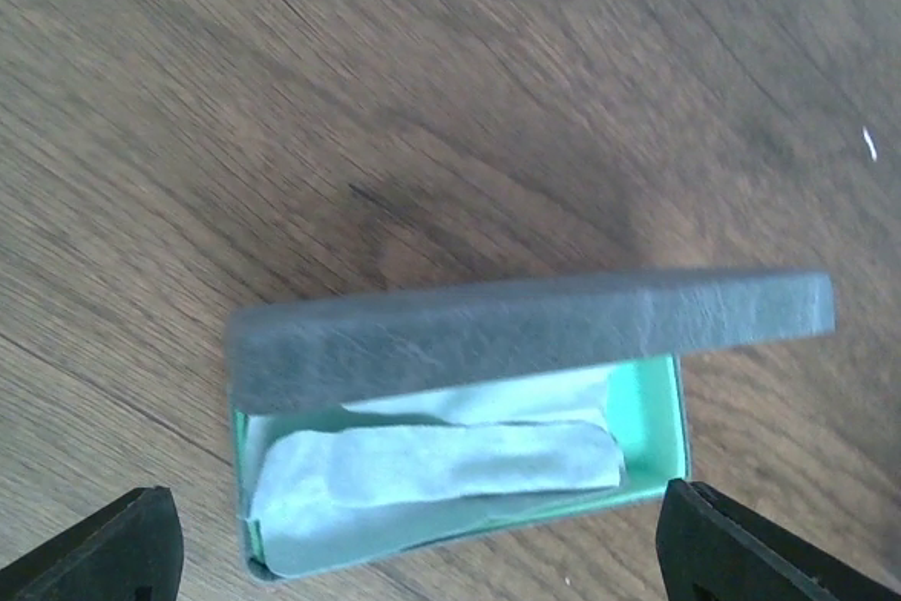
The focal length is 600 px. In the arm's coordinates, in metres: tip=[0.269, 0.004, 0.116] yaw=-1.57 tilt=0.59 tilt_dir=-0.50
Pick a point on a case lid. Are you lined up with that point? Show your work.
Case lid: pixel (304, 356)
Where the gripper would land: (330, 438)
Offset right in the picture ≈ -0.015 m
Offset up in the picture ≈ 0.026 m
Picture right, in the arm's axes = (cos(yaw), sin(yaw)) = (cos(-1.57), sin(-1.57)) = (0.001, -1.000)
Picture up, in the arm's axes = (-sin(yaw), cos(yaw)) = (1.000, 0.001)
Move = offset right × picture right + offset up × picture up = -0.015 × (0.001, -1.000) + 0.026 × (1.000, 0.001) = (0.026, 0.015) m
Goal = tip + move = (0.269, 0.004) + (0.026, 0.015) = (0.295, 0.019) m
Distance to move = √(0.026² + 0.015²) = 0.030 m
Lined up (within 0.02 m)? 0.030 ≥ 0.02, so no
